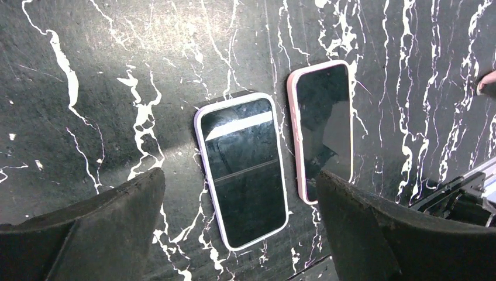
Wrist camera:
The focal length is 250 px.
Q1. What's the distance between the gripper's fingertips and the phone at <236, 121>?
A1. about 8.1 cm

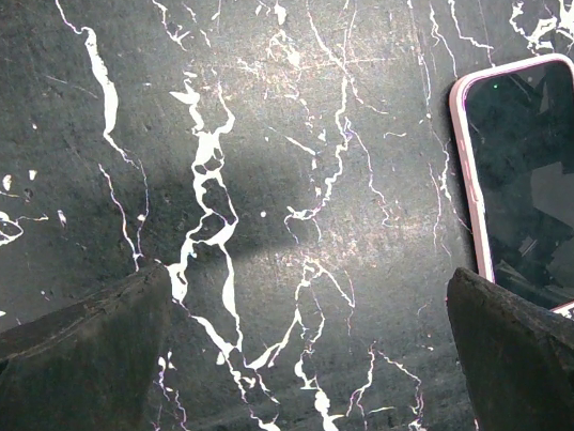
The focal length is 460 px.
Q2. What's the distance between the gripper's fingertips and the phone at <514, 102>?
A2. about 17.2 cm

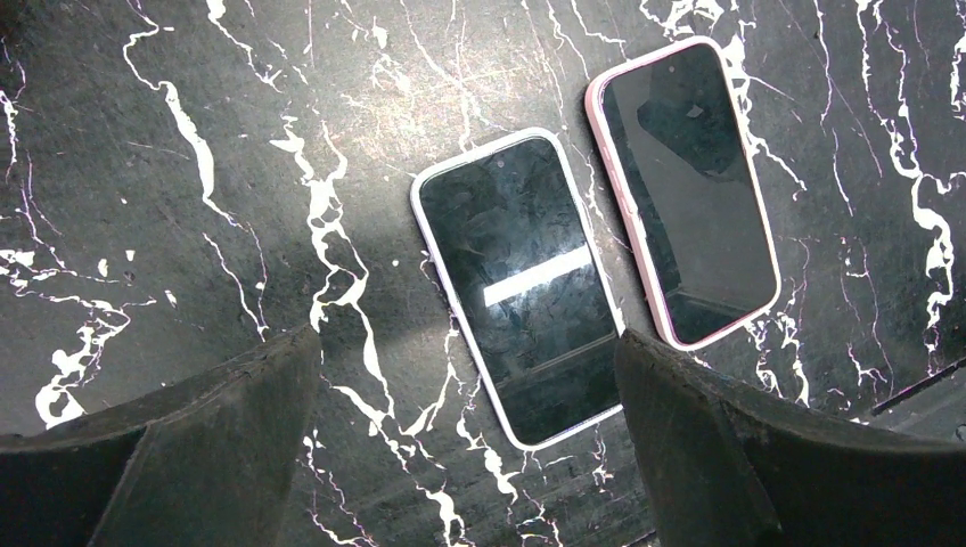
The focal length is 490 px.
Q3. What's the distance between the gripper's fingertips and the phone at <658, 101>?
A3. about 16.5 cm

